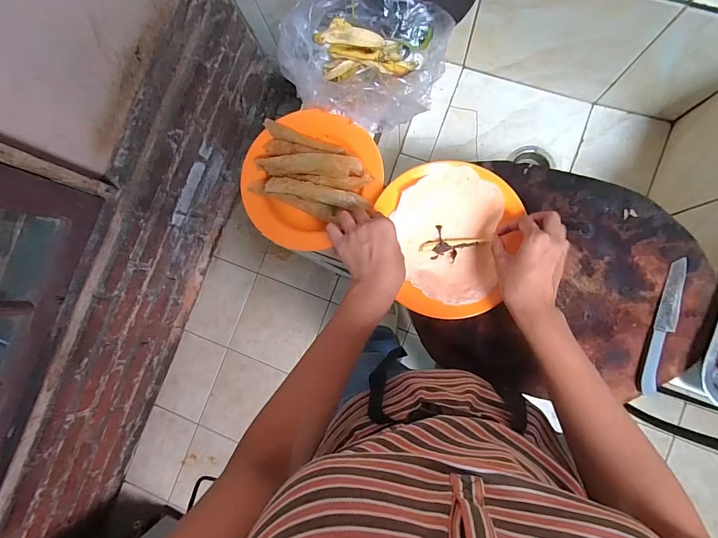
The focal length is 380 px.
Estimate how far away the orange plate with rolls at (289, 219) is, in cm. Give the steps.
Edges: (240, 180), (383, 180)
Actual size parallel to the image plane ≈ 21.6 cm
Apparent size = 383 - 240 = 143 px
Depth = focal length · actual size / apparent size = 380 · 21.6 / 143 = 57.4 cm
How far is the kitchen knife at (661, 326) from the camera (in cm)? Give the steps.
Edges: (682, 257), (647, 395)
Actual size parallel to the image plane ≈ 18.6 cm
Apparent size = √((682 - 647)² + (395 - 257)²) = 142 px
Depth = focal length · actual size / apparent size = 380 · 18.6 / 142 = 49.8 cm
